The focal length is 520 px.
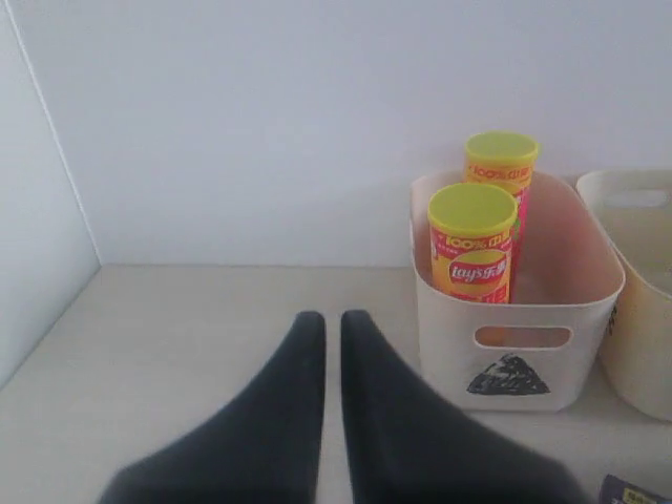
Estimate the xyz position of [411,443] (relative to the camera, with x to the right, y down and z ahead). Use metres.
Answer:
(0.010, 0.027, 0.064)

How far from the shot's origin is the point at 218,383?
561 mm

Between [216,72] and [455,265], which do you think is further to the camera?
[216,72]

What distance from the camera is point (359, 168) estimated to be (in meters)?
0.647

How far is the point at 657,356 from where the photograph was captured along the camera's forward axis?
1.483 feet

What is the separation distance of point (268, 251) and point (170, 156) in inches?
7.20

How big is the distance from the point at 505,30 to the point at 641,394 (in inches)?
14.95

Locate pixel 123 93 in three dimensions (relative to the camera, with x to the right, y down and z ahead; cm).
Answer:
(-25.4, -16.3, 62.8)

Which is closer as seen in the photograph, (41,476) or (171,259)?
(41,476)

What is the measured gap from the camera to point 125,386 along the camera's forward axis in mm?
565

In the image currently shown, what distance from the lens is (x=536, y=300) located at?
0.614 meters

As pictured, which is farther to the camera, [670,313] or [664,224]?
[664,224]

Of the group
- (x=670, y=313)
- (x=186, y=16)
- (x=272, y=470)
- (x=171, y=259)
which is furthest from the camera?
(x=171, y=259)

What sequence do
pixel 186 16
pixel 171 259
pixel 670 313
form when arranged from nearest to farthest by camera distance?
pixel 670 313
pixel 186 16
pixel 171 259

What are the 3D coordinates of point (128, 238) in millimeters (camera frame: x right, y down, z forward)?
(-295, 15, 747)

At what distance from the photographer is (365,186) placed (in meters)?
0.660

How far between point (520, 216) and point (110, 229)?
0.550 metres

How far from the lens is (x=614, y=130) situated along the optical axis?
1.931ft

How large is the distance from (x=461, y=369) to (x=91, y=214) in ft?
1.784

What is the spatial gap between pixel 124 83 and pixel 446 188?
1.349ft

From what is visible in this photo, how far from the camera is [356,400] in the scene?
0.080 m

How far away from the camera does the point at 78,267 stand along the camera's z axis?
72.4 cm

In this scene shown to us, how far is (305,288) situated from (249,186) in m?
0.154
